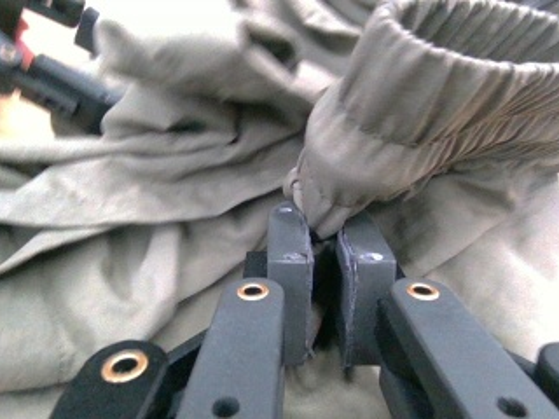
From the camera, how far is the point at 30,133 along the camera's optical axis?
0.668 ft

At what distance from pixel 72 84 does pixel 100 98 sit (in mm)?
12

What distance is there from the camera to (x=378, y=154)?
8.1 centimetres

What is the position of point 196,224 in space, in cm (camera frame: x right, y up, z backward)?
(-2.6, -0.5, -11.9)

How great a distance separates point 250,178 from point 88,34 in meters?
0.139

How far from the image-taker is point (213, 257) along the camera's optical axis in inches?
4.38

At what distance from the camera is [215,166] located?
12.7cm

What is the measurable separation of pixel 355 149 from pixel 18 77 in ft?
0.473

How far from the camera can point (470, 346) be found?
5.7cm

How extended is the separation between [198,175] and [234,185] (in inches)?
0.52

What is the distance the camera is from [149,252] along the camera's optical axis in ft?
0.358

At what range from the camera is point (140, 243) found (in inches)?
4.46

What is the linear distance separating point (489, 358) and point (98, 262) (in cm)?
9.4

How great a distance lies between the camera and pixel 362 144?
0.264 ft

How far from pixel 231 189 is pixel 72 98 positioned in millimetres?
91

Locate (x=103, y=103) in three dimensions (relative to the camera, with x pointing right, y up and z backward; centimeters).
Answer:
(-7.4, 4.4, -15.9)

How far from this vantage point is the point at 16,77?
0.150 meters

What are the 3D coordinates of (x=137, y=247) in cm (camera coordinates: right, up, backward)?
(-4.2, -1.1, -11.2)
